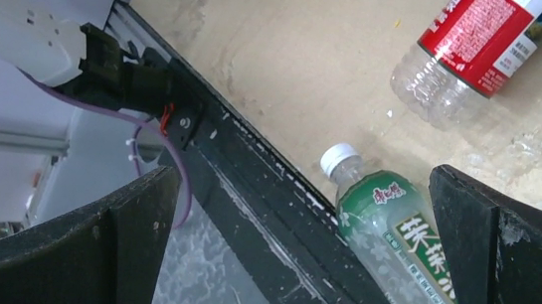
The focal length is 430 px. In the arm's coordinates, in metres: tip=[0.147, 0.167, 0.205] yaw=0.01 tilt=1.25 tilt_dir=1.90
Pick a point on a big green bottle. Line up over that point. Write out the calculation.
Big green bottle: pixel (385, 218)
Going straight down, the gripper lands at: (506, 197)
Gap right in the picture: about -0.057 m
Gap up in the picture: about -0.013 m
Picture right, in the arm's axes = (cos(yaw), sin(yaw)) = (cos(0.01), sin(0.01)) = (1.000, 0.010)
Picture up, in the arm's axes = (-sin(yaw), cos(yaw)) = (-0.010, 1.000)
Move = gap right * picture right + gap up * picture up = -0.057 * (1.000, 0.010) + (-0.013) * (-0.010, 1.000) = (-0.057, -0.014) m
Goal = tip + move = (0.147, 0.167) + (-0.057, -0.014) = (0.090, 0.153) m
Distance to move = sqrt((-0.057)^2 + (-0.014)^2) = 0.059 m
Already lined up (within 0.02 m)? 0.059 >= 0.02, so no
